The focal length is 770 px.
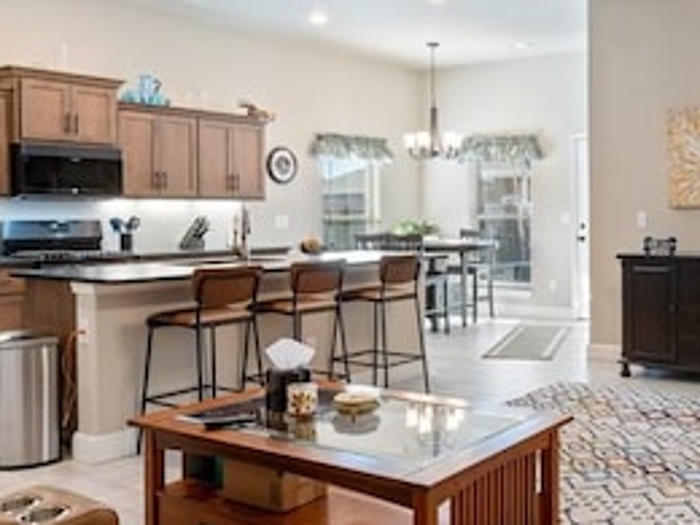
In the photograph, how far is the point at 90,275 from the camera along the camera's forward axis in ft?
14.8

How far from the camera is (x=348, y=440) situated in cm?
262

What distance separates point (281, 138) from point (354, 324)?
3.53m

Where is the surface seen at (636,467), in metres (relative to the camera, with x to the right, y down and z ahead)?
(1.39, 1.00, 3.55)

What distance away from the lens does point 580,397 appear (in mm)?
4967

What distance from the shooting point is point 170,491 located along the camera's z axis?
9.75 ft

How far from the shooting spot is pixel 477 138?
9.55m

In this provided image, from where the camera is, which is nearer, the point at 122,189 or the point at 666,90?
the point at 666,90

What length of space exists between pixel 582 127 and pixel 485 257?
2.05 meters

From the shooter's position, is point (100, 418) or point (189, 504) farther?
point (100, 418)

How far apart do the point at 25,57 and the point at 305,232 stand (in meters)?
3.22

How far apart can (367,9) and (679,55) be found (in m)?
2.95

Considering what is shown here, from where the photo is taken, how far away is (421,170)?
1045 centimetres

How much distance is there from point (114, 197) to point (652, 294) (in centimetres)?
451

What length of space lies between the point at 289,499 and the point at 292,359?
19.5 inches

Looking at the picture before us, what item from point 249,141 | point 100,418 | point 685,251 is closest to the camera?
point 100,418

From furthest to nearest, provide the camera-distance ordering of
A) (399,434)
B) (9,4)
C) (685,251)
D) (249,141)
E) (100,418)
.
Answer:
(249,141) → (9,4) → (685,251) → (100,418) → (399,434)

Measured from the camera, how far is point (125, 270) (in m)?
4.89

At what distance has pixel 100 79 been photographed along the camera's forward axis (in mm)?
6924

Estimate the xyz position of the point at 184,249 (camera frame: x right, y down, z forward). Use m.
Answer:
(-1.40, -0.14, 7.65)

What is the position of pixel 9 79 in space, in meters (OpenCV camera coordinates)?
(-2.41, -1.38, 6.50)

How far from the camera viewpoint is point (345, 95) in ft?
30.5
